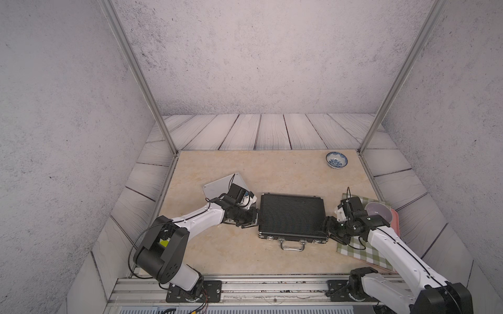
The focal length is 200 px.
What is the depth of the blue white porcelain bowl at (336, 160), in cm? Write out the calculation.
Edge pixels: (326, 155), (345, 165)
Physical span: about 12.0 cm
Span in the image = sqrt((345 - 326)^2 + (165 - 155)^2) = 21 px
Distance from the camera = focal length * physical span / span in the image = 200 * 12.0 / 21 = 114.3 cm
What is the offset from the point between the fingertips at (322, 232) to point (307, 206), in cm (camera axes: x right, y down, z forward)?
-4.1, -8.7, 9.3
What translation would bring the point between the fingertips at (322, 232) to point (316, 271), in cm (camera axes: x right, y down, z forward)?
-3.5, 14.6, -3.4
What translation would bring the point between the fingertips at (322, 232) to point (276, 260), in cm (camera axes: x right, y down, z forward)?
-19.5, 11.5, -0.4
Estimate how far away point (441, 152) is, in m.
0.730
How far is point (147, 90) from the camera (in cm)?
94.0
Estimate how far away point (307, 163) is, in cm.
116.9
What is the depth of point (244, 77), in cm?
92.5
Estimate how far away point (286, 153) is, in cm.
123.2
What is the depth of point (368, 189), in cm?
105.8
